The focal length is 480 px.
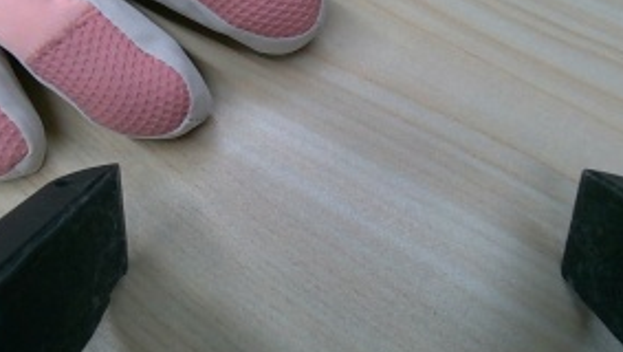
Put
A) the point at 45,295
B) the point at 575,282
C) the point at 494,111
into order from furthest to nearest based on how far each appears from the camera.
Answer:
1. the point at 494,111
2. the point at 575,282
3. the point at 45,295

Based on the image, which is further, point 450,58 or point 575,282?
point 450,58

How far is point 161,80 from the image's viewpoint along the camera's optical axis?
9.7 cm

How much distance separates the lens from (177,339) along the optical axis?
94mm

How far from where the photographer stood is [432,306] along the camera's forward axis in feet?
0.32

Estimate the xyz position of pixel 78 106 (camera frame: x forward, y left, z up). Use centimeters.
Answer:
(9.9, 4.9, 1.5)

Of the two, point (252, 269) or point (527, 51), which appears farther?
point (527, 51)

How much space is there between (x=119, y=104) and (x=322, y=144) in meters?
0.04

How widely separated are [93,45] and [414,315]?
84 mm

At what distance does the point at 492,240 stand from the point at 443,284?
15mm

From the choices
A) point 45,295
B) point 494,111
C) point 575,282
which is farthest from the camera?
point 494,111

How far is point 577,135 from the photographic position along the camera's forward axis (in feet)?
0.38

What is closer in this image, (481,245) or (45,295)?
(45,295)

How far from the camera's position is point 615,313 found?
0.252ft

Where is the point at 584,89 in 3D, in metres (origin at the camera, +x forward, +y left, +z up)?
(0.120, -0.068, 0.022)

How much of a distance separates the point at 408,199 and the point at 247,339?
0.147ft

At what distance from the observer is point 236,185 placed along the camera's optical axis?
10.7 cm

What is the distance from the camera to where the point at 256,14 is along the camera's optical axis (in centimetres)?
10.2

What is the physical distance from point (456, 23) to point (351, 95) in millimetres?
38

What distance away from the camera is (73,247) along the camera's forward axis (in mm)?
67

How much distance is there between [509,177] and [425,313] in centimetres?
3.7

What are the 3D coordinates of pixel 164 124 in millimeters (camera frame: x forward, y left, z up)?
(101, 32, 11)

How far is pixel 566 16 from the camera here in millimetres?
129
